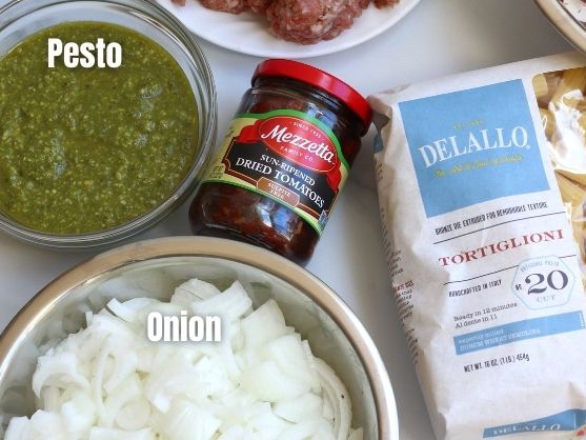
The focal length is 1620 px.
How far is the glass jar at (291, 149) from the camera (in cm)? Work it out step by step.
Opposite edges: (321, 70), (243, 242)
Physical span ≈ 9.6 cm
Span in pixels = sqrt((321 - 243)^2 + (242 - 70)^2) = 189 px
Depth = focal length * physical span / span in pixels = 1620 * 9.6 / 189 = 82.3 cm
